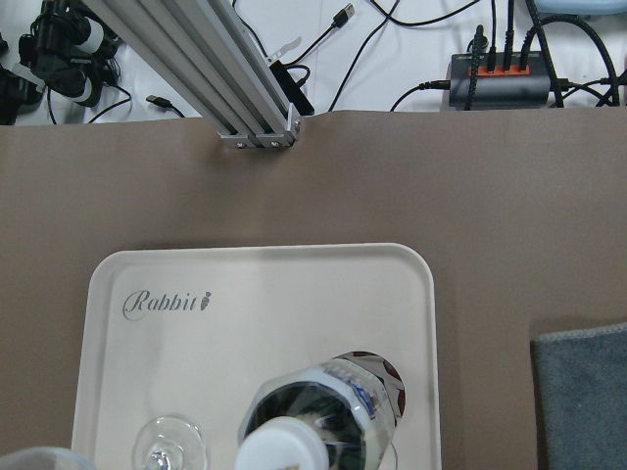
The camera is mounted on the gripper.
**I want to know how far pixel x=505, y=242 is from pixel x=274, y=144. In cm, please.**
About 20.8 cm apart.

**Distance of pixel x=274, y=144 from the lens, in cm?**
I'd estimate 40.0 cm.

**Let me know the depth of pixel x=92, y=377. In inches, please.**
About 16.0 in from the camera.

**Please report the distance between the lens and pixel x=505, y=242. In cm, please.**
It's about 35.2 cm away.

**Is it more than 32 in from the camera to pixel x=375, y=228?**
No.

